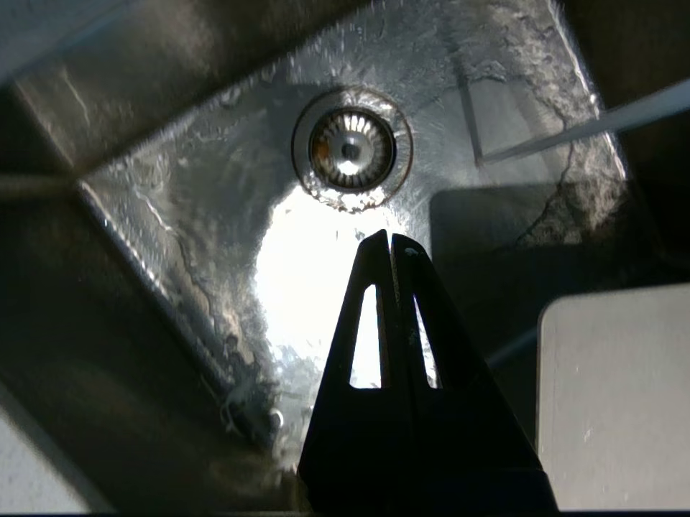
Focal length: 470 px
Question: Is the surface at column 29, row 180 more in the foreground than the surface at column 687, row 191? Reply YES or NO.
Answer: YES

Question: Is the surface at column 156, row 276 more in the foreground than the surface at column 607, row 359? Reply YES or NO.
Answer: NO

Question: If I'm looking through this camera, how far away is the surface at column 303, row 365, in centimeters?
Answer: About 44.9 centimetres

